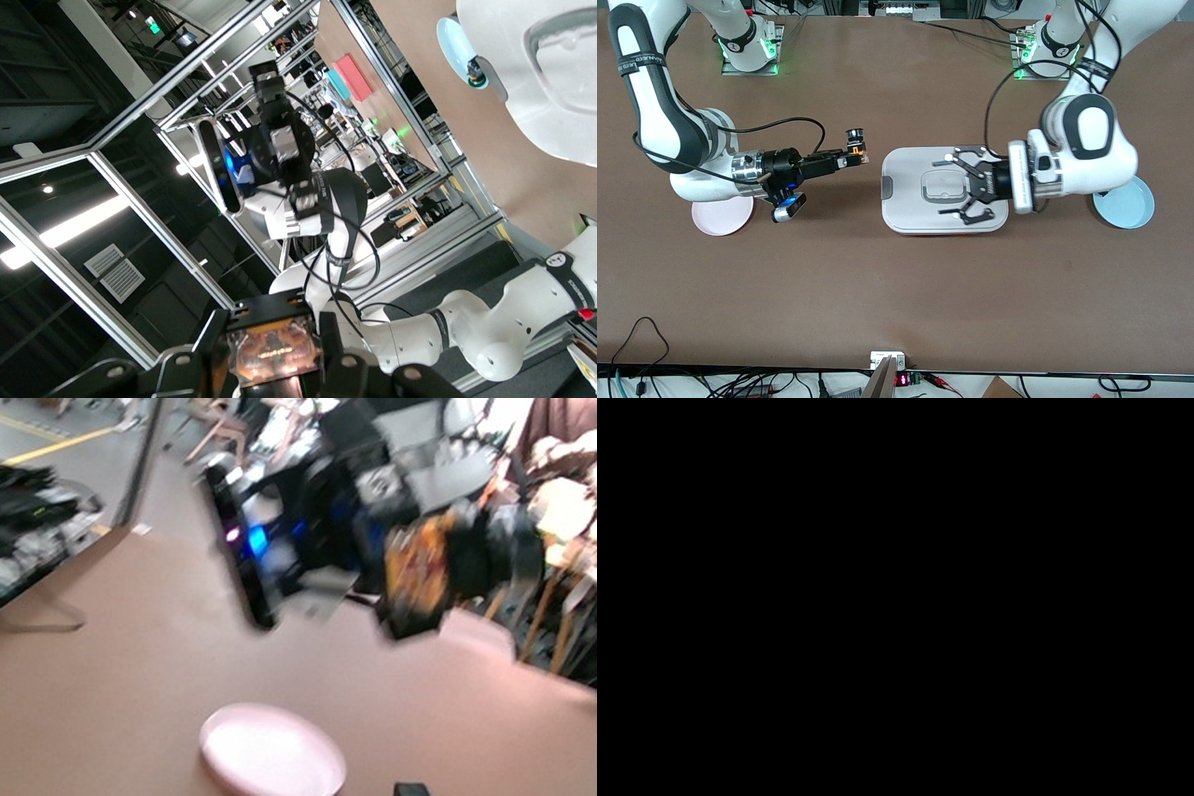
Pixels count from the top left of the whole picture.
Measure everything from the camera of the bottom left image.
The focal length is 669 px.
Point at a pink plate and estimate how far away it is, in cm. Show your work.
Location: (274, 757)
Edges: (203, 724), (338, 792)
Size in the image = √((338 − 203)² + (792 − 724)²) = 151 px
True size ≈ 18.7 cm
Depth = focal length × true size ÷ size in the image = 669 × 18.7 ÷ 151 = 82.8 cm
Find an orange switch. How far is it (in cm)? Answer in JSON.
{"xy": [424, 572], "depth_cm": 48.1}
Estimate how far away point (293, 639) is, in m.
1.245
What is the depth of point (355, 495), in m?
0.472
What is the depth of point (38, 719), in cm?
78.8
